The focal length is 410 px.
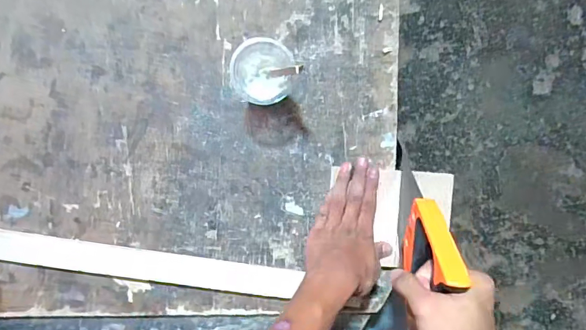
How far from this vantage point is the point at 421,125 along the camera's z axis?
131.7 centimetres

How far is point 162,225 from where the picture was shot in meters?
0.54

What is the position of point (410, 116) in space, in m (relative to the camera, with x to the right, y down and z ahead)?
(0.379, -0.155, 1.317)

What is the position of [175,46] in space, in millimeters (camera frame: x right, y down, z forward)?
(-153, -154, 531)

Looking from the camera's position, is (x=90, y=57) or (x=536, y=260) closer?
(x=90, y=57)

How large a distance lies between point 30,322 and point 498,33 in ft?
4.62

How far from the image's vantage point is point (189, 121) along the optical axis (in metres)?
0.54

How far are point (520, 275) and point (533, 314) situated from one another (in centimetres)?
14.2

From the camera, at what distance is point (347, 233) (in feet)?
1.66

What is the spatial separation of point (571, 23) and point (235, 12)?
1271mm

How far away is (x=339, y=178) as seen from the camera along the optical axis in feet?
1.73

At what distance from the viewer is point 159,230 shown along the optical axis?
0.54 m

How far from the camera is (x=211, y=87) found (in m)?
0.54

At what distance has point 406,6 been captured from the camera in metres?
1.27

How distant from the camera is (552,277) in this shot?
1368mm

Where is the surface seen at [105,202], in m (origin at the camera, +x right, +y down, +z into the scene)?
(-0.245, 0.049, 0.535)

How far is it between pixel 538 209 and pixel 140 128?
130.8 centimetres

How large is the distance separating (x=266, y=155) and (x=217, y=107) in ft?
0.29

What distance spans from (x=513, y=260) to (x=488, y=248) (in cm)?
9.4

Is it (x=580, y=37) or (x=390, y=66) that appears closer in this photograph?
(x=390, y=66)

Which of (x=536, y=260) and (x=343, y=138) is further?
(x=536, y=260)
